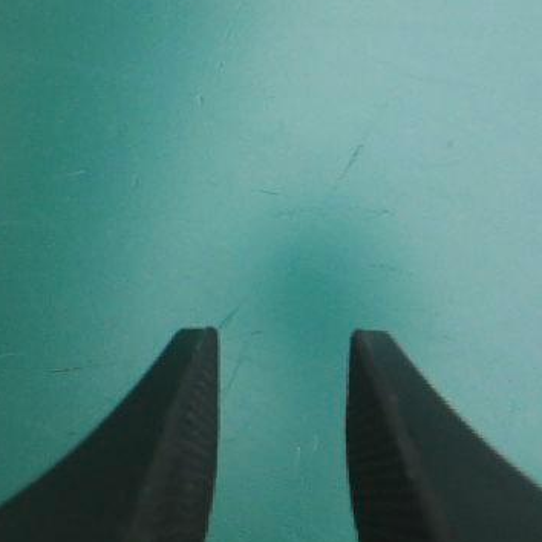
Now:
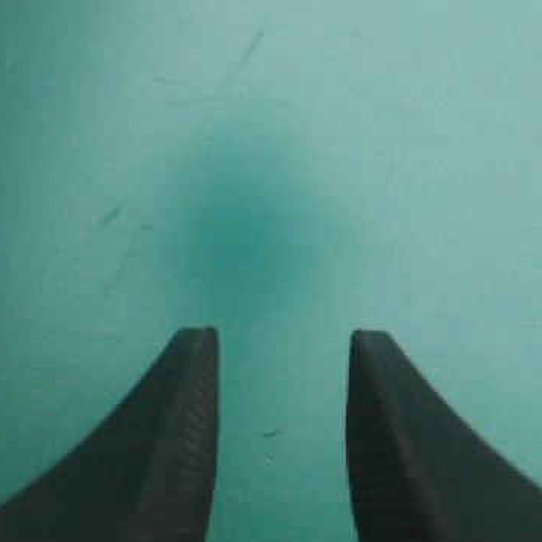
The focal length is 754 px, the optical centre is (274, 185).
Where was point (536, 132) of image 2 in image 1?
out of view
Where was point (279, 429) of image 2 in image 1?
hidden
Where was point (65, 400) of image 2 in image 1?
hidden
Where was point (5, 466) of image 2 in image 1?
out of view
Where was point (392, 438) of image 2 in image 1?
on the gripper
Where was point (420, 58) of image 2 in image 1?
[514, 167]
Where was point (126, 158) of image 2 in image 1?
[235, 263]
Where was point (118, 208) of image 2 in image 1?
[227, 311]
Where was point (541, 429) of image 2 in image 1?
out of view
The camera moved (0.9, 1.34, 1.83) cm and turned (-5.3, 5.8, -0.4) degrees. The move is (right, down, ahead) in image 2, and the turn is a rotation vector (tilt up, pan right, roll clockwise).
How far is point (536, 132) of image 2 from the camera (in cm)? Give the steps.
Match in image 1: out of view, so can't triangulate
Estimated depth ≈ 28.7 cm
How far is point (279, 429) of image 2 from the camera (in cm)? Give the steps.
Match in image 1: hidden, so can't triangulate
Estimated depth ≈ 28.5 cm
